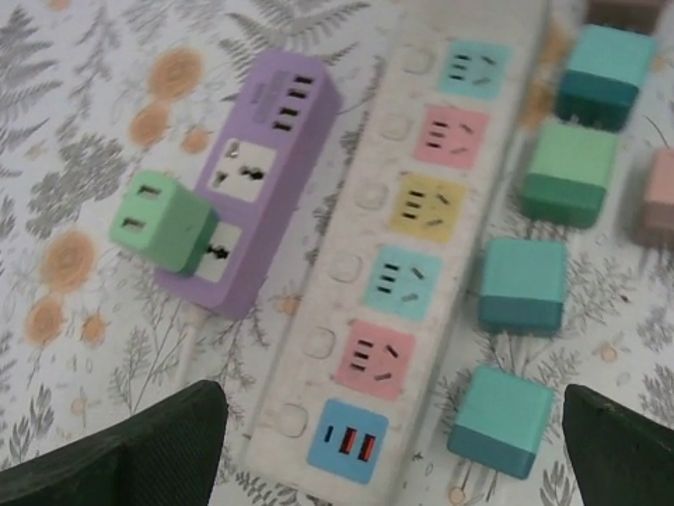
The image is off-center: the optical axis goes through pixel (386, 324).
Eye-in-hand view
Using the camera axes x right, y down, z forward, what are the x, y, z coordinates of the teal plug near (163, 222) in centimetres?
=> (-10.9, -5.0, 26.6)
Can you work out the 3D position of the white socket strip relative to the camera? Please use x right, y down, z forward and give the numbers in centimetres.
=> (4.5, -15.6, 30.2)
